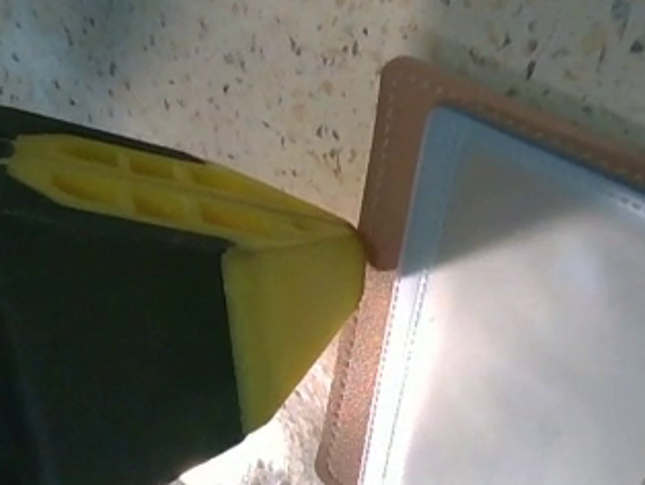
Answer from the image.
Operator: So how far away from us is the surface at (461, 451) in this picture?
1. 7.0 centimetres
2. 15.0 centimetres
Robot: 2. 15.0 centimetres
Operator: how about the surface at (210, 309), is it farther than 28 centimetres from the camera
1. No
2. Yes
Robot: 1. No
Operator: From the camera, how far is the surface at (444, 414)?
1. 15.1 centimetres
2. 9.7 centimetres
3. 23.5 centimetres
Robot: 1. 15.1 centimetres
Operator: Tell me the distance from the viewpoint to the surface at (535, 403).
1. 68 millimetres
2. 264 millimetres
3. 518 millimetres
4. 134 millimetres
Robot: 4. 134 millimetres
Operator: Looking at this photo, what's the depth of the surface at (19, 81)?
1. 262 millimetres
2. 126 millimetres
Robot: 1. 262 millimetres
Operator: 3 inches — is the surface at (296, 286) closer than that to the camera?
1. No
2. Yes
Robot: 1. No
